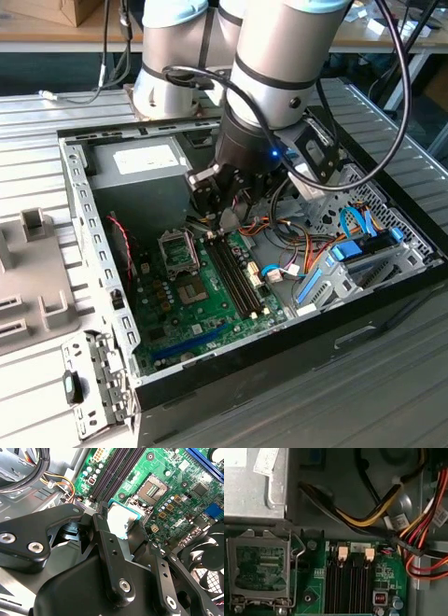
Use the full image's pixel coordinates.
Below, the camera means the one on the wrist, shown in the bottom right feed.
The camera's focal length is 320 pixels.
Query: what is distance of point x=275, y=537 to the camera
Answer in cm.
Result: approximately 23 cm
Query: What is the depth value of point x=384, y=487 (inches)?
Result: approximately 11 in
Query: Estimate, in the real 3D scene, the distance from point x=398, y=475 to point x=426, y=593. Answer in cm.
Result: approximately 11 cm
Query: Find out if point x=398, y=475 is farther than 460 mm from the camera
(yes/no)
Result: no
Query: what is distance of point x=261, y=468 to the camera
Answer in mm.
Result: approximately 119 mm
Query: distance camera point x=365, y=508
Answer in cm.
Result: approximately 28 cm
